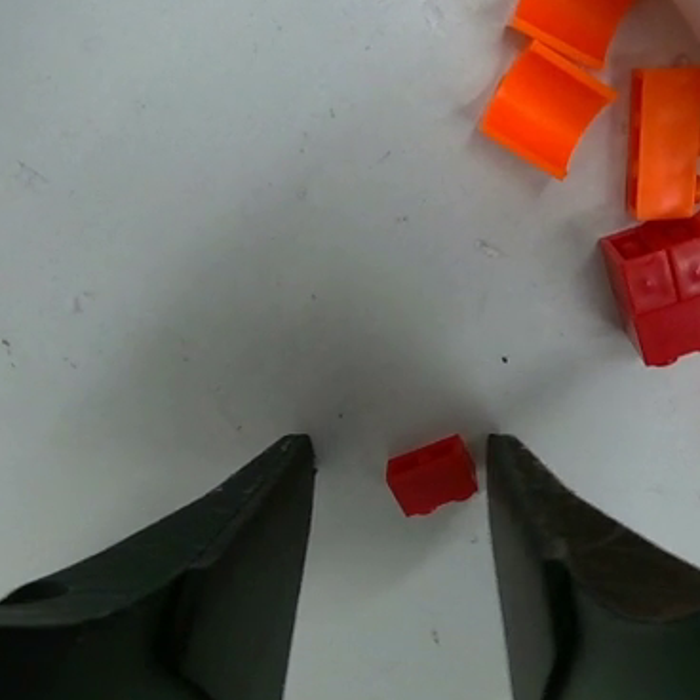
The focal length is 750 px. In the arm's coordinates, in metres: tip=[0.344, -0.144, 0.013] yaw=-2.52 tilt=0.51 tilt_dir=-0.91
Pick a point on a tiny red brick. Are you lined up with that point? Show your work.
Tiny red brick: at (432, 474)
Where the gripper would land: (394, 449)
Offset right in the image ≈ 0.007 m
Offset up in the image ≈ -0.002 m
Image right, in the arm's axes = (cos(yaw), sin(yaw)) = (cos(-2.52), sin(-2.52)) = (-0.813, -0.582)
Image up, in the arm's axes = (-sin(yaw), cos(yaw)) = (0.582, -0.813)
Move = offset right × image right + offset up × image up = 0.007 × (-0.813, -0.582) + (-0.002) × (0.582, -0.813) = (-0.007, -0.002) m
New position = tip + move = (0.344, -0.144) + (-0.007, -0.002) = (0.337, -0.146) m
Distance to move = √((-0.007)² + (-0.002)²) = 0.007 m
Lined up (within 0.02 m)? 0.007 < 0.02, so yes
